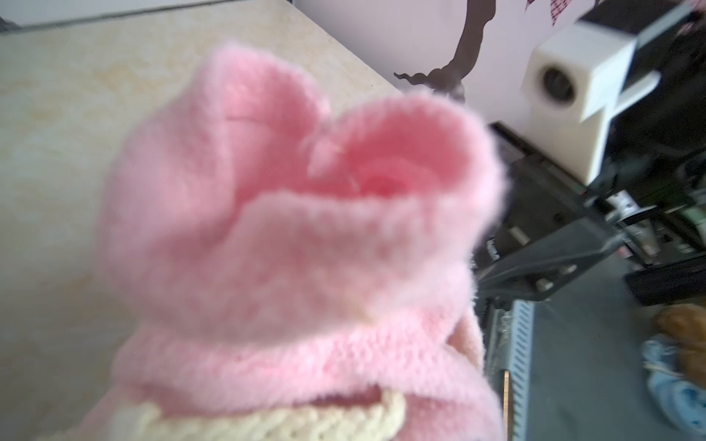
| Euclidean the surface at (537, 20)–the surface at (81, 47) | 77.9 centimetres |
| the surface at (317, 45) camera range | 59.5 centimetres |
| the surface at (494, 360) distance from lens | 34.6 centimetres |
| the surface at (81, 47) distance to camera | 35.7 centimetres |
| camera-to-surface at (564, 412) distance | 34.8 centimetres |
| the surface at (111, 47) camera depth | 37.7 centimetres |
